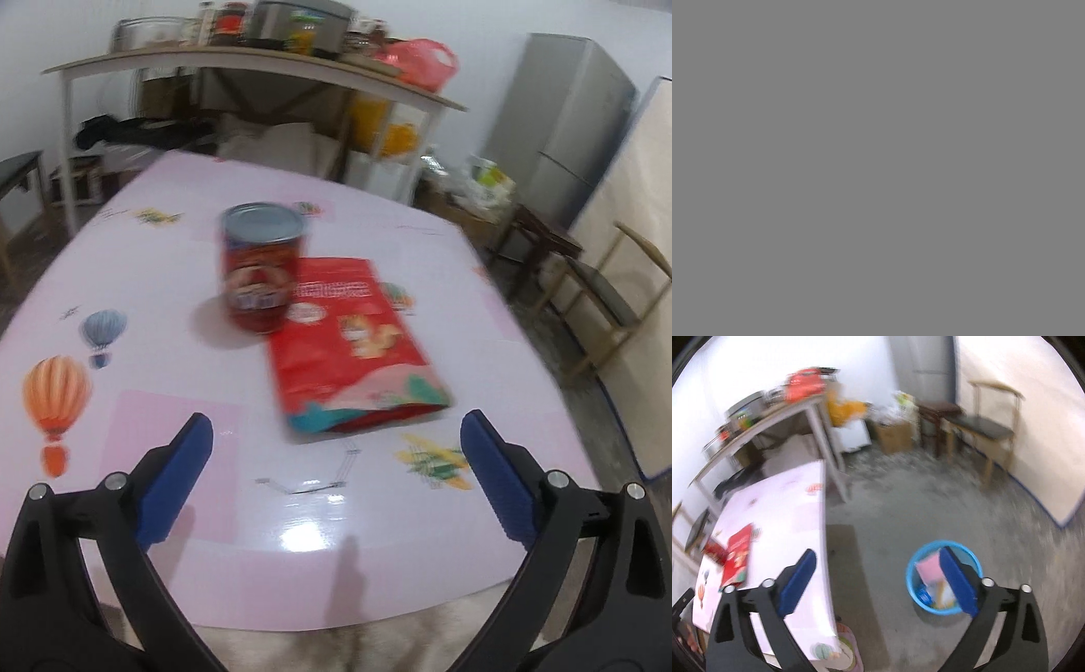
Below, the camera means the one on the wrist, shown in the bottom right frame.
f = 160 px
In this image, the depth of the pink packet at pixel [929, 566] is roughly 46.9 cm.
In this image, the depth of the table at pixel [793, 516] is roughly 35.2 cm.
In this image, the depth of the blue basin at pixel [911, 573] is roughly 46.2 cm.
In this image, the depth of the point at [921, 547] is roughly 74.5 cm.
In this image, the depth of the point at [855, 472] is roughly 134.6 cm.
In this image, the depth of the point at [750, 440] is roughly 133.9 cm.
